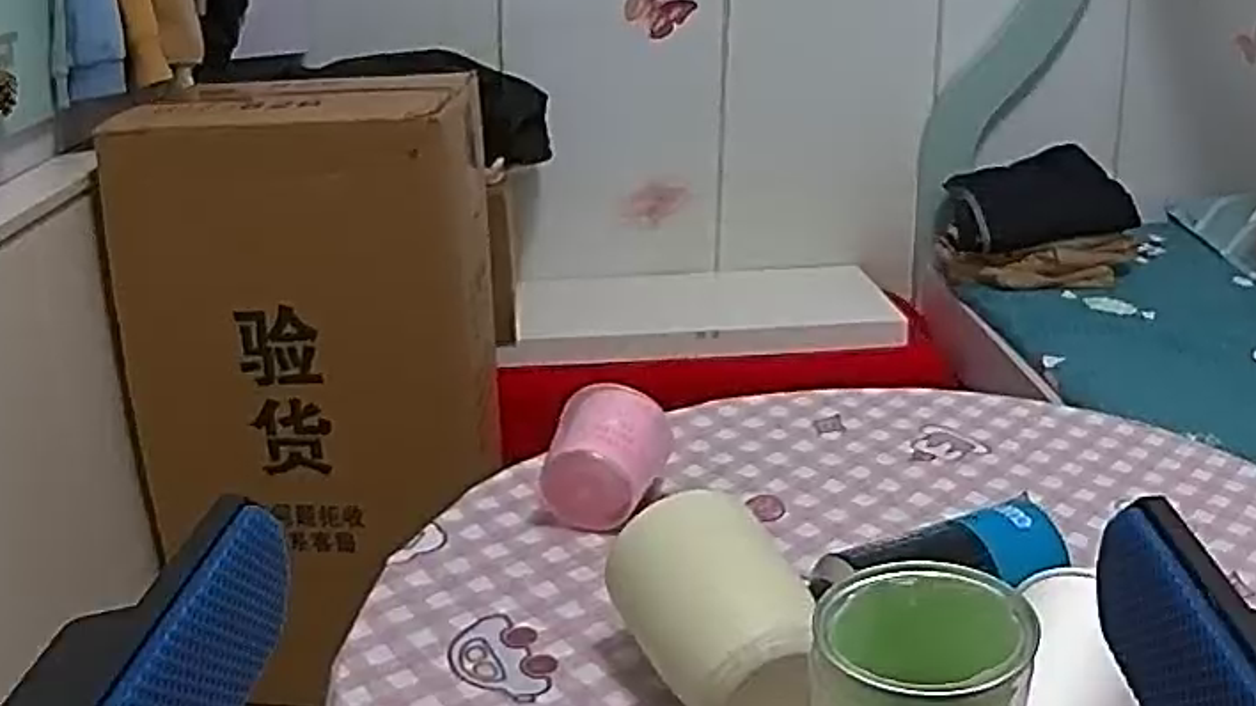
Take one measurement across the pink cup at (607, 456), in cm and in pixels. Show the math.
Actual size ≈ 8.4 cm
Opposite edges: (577, 529), (634, 391)
Size in pixels = √((634 − 577)² + (529 − 391)²) = 149 px
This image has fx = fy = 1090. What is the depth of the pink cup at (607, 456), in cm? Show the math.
Distance from the camera = focal length × actual size / size in pixels = 1090 × 8.4 / 149 = 61.4 cm
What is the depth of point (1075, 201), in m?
1.74
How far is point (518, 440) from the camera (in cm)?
157.6
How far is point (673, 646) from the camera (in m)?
0.41
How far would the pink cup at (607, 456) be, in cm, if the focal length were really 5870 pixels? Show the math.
Distance from the camera = focal length × actual size / size in pixels = 5870 × 8.4 / 149 = 330.9 cm
